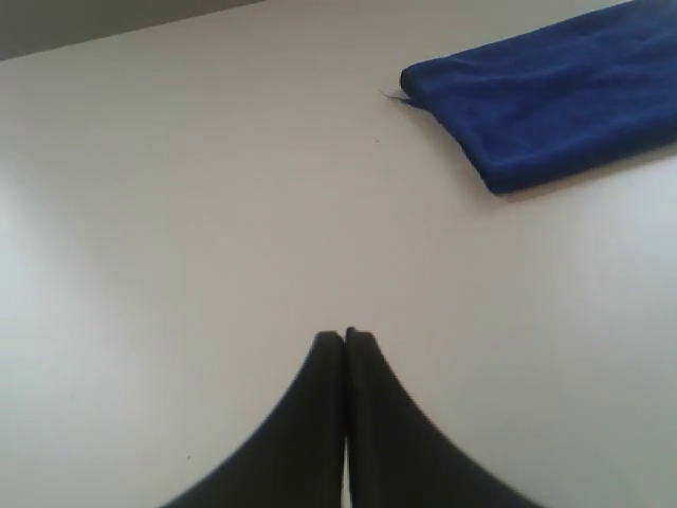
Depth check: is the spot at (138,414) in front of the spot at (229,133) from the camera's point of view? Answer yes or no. yes
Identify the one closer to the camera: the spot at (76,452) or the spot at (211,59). the spot at (76,452)
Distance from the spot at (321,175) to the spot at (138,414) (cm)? 21.6 centimeters
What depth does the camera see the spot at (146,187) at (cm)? 42.9 centimeters
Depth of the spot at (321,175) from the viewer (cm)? 41.2 centimeters
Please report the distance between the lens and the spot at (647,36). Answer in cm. 47.6 centimeters
